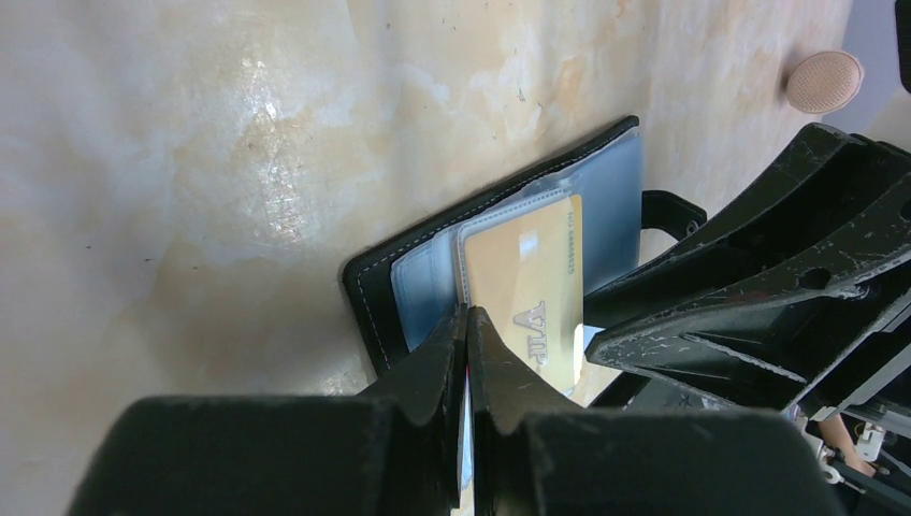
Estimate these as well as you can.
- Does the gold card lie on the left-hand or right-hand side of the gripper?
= right
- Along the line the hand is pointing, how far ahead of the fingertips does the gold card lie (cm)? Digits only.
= 2.2
